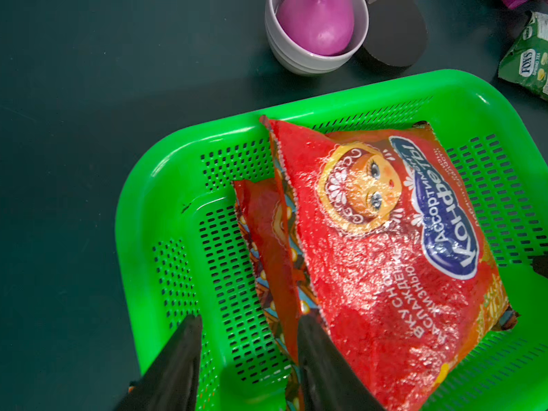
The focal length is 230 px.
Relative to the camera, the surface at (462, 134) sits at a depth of 266 millimeters.
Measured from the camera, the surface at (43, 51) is 217 millimeters away.
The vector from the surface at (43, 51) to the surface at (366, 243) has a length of 365 millimeters.
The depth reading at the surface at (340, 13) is 238 millimeters.
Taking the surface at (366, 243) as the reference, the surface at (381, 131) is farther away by 42 millimeters.
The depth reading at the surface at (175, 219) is 204 millimeters.
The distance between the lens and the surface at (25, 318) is 191 millimeters.
